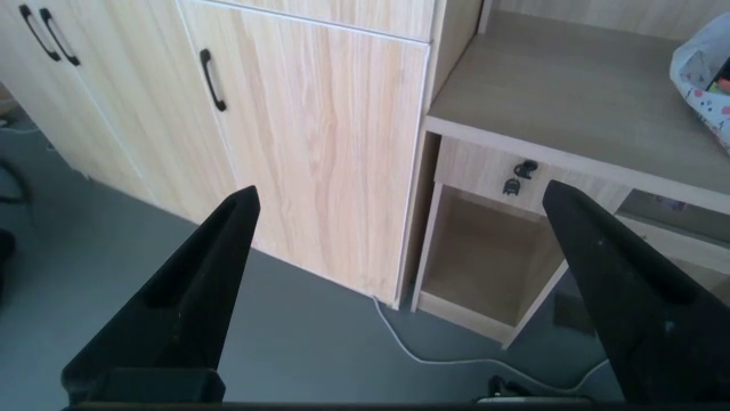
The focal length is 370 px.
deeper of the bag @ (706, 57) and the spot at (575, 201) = the bag @ (706, 57)
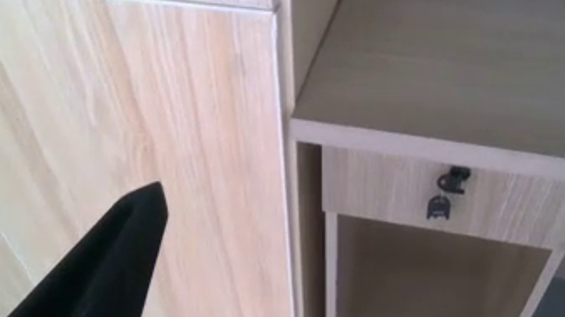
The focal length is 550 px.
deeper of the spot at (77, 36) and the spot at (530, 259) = the spot at (530, 259)
